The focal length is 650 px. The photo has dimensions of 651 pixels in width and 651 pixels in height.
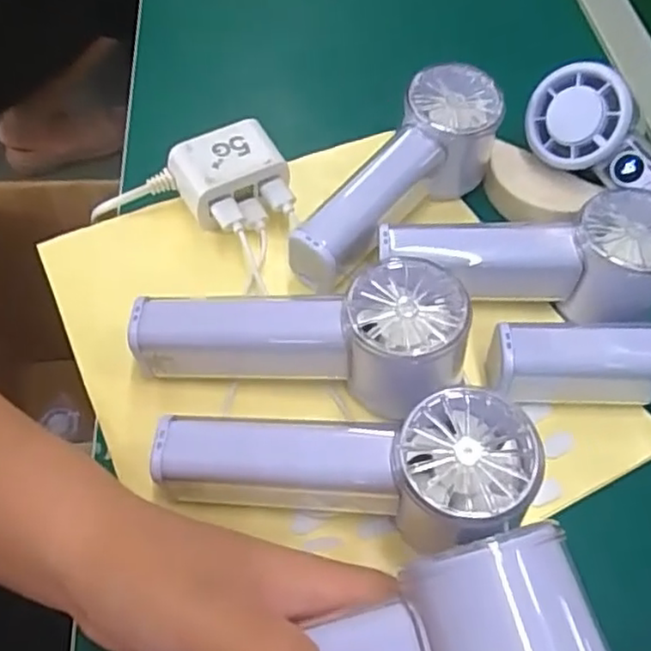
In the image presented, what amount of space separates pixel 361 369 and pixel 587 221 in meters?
0.138

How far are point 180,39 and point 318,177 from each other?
965 millimetres

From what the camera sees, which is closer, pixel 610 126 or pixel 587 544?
pixel 587 544

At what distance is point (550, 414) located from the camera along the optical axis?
31.9 centimetres

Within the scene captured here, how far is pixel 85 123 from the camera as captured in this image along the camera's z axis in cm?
137.4

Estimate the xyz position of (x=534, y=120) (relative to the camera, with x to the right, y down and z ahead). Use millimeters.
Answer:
(121, -119, 379)

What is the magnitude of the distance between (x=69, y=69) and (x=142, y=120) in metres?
0.164

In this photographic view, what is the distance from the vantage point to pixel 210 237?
37.7 cm

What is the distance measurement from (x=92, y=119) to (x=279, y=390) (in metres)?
1.234

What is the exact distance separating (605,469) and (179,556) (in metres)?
0.200

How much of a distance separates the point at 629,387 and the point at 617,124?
147mm

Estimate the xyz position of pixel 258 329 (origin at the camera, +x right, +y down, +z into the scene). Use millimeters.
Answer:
(-31, 2, 296)

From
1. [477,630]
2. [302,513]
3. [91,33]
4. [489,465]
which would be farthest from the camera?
[91,33]

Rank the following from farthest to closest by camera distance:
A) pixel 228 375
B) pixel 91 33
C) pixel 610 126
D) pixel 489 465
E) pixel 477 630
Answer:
pixel 91 33, pixel 610 126, pixel 228 375, pixel 489 465, pixel 477 630

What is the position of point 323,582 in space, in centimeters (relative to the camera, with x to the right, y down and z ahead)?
(-0.1, 9.1, 23.2)

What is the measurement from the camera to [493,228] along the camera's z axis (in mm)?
335

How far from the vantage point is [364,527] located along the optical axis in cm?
29.0

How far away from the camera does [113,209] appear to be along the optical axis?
14.77 inches

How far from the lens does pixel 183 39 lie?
1.237m

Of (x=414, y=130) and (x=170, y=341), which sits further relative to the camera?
(x=414, y=130)

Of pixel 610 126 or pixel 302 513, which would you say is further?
pixel 610 126

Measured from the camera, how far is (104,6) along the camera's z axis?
3.964ft

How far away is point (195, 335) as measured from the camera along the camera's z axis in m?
0.297
